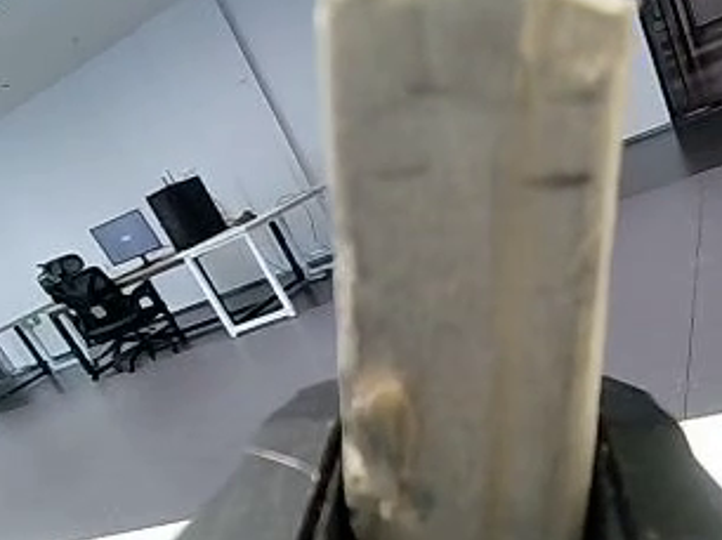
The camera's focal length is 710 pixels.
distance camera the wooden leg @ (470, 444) Roughly 64 millimeters.
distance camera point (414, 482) Roughly 66 millimeters.
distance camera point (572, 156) Roughly 59 millimeters.
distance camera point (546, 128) Roughly 59 millimeters.
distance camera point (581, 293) Roughly 61 millimeters.
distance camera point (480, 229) Roughly 61 millimeters.
